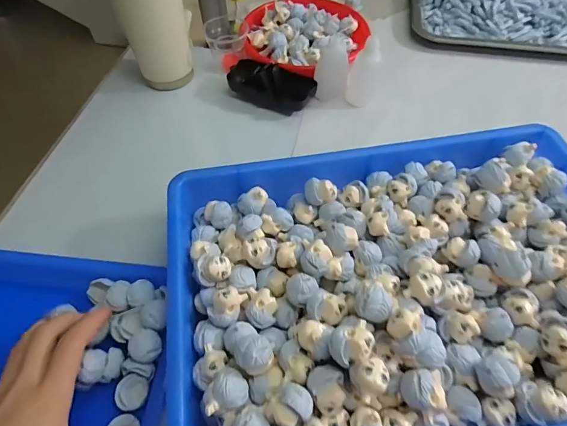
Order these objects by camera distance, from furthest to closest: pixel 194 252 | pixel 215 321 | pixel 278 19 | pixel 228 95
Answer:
pixel 278 19 > pixel 228 95 > pixel 194 252 > pixel 215 321

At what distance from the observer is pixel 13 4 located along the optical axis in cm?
194.3

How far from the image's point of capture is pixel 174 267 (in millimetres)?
283

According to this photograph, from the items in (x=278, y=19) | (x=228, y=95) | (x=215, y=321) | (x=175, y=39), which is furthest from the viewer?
(x=278, y=19)

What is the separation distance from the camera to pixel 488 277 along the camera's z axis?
292 mm

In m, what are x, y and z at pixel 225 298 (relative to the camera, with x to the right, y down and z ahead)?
(-0.041, 0.060, 0.268)

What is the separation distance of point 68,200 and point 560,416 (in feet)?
1.501

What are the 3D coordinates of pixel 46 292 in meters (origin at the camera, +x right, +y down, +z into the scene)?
(-0.207, 0.069, 0.326)

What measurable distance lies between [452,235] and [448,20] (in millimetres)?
391

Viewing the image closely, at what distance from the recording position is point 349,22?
52.3cm

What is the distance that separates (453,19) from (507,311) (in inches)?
17.90

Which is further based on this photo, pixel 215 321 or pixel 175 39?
pixel 175 39

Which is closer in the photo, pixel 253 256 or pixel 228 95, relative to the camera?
pixel 253 256

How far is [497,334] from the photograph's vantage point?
0.897 feet

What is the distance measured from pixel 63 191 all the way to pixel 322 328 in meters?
0.327

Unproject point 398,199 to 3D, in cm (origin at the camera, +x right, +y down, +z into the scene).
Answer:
(10.3, -1.3, 33.6)

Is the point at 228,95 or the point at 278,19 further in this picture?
the point at 278,19

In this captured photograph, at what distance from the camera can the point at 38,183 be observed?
402mm

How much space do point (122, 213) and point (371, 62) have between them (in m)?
0.330

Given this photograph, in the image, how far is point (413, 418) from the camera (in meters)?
0.243

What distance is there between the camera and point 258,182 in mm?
349

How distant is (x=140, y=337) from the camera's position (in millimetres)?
278

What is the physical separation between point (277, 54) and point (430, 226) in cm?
31.2
